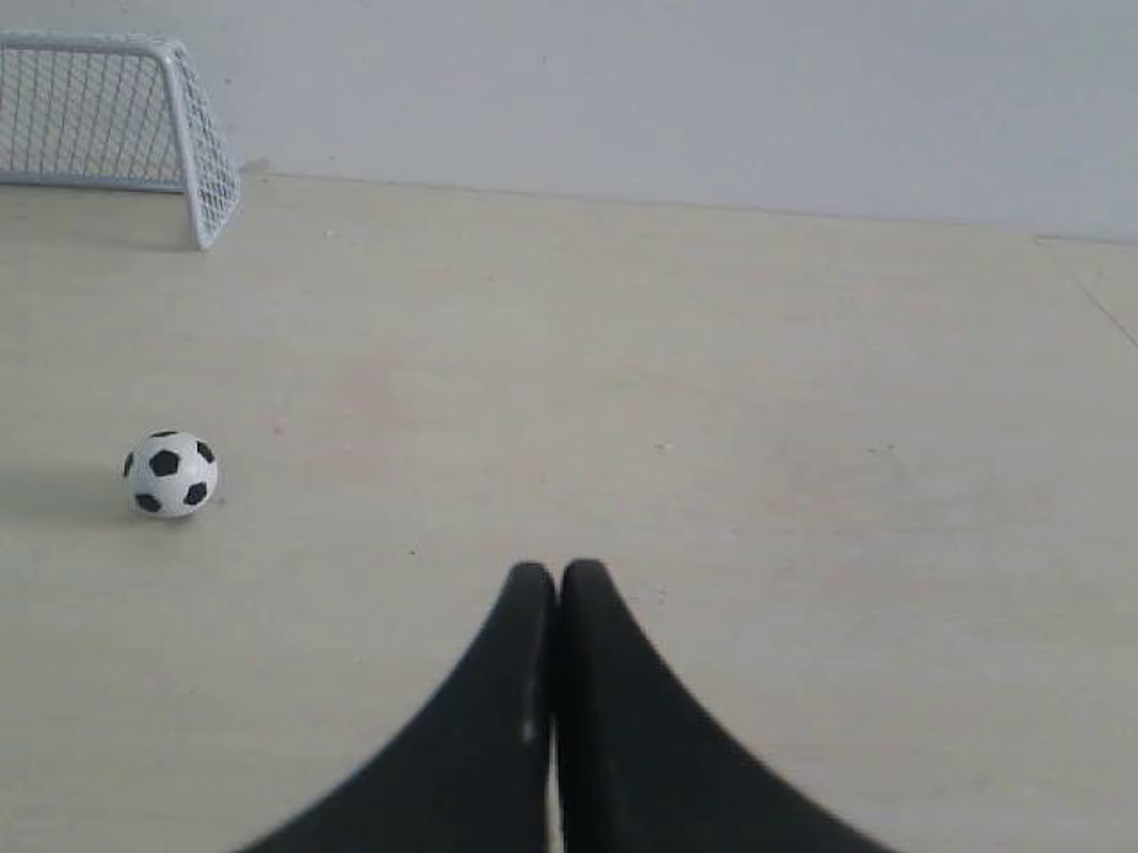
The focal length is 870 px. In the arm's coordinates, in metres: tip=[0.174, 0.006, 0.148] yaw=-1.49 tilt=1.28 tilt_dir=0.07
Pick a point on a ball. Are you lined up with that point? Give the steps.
Ball: at (171, 473)
Where the gripper would land, going straight down: below the picture
Gap right in the picture: about -0.147 m
Gap up in the picture: about 0.183 m
Picture right, in the arm's axes = (cos(yaw), sin(yaw)) = (cos(-1.49), sin(-1.49)) = (0.081, -0.997)
Picture up, in the arm's axes = (-sin(yaw), cos(yaw)) = (0.997, 0.081)
Move = gap right * picture right + gap up * picture up = -0.147 * (0.081, -0.997) + 0.183 * (0.997, 0.081) = (0.171, 0.161) m
Goal = tip + move = (0.174, 0.006) + (0.171, 0.161) = (0.345, 0.167) m
Length of the move = sqrt(0.171^2 + 0.161^2) = 0.235 m
Lined up (within 0.02 m)? 0.235 >= 0.02, so no
